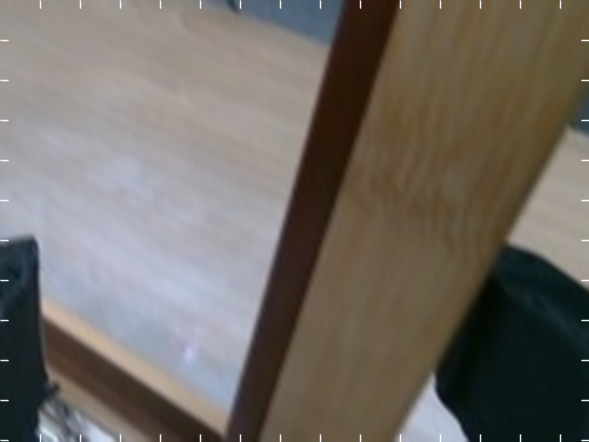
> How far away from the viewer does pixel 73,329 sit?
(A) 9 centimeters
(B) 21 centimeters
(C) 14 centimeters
(C)
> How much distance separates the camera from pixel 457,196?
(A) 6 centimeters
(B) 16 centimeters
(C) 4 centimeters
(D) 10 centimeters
(A)
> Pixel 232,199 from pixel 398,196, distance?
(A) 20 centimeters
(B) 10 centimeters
(A)
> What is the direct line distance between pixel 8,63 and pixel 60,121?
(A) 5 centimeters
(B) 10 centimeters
(A)
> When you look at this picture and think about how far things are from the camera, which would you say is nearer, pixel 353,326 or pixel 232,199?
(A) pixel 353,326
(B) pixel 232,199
(A)
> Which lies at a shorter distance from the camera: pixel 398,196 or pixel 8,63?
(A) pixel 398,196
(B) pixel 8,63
(A)
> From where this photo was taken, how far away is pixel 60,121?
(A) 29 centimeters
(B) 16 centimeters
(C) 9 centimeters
(A)
